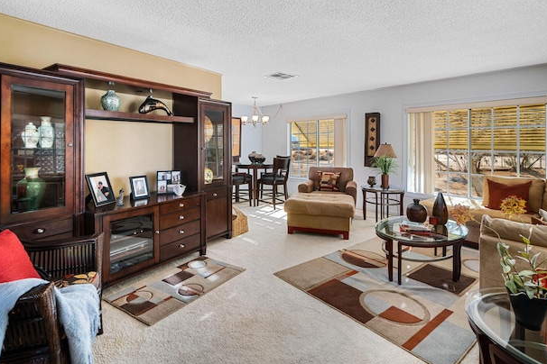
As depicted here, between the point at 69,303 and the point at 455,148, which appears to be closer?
the point at 69,303

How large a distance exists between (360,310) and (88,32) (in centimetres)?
349

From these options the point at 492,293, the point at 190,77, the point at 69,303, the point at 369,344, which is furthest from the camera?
the point at 190,77

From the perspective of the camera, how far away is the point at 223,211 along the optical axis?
13.3 feet

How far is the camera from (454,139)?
5141 mm

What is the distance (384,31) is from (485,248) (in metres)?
2.10

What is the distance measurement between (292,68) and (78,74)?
8.75 ft

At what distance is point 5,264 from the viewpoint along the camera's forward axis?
152cm

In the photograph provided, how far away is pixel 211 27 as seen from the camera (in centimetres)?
283

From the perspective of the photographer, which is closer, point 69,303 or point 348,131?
point 69,303

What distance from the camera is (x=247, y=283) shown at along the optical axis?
286 centimetres

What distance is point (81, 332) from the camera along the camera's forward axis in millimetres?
1394

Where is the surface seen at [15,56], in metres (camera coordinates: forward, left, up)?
(2.58, 2.19, 1.07)

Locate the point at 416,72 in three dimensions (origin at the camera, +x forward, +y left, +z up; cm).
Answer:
(453, -209, 160)

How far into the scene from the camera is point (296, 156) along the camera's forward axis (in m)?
7.73

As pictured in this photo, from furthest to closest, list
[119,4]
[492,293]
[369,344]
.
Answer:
[119,4] → [369,344] → [492,293]

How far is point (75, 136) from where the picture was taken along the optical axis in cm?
247

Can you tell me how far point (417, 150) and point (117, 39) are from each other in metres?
4.87

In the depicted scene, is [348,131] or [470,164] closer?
[470,164]

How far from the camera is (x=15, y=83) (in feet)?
7.00

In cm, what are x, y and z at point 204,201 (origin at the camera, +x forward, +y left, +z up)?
(356, 80, -23)

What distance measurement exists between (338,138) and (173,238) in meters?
4.57

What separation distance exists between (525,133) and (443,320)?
3.61 meters
